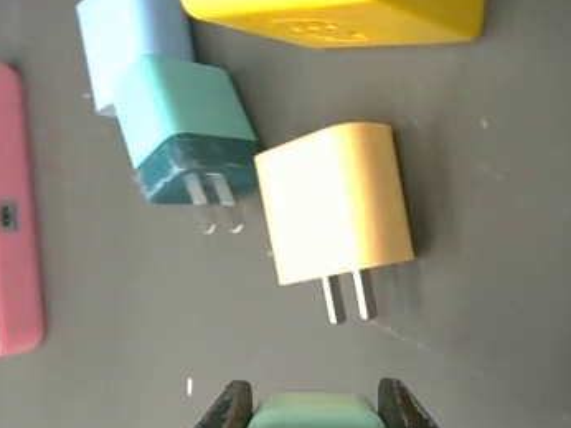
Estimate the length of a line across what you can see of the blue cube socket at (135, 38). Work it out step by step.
Physical span: about 4.2 cm
Edge pixels: (85, 48), (189, 29)
Span in pixels = sqrt((189 - 85)^2 + (48 - 29)^2) = 106 px
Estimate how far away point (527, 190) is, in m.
0.180
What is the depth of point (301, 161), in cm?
19.3
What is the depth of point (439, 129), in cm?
19.3
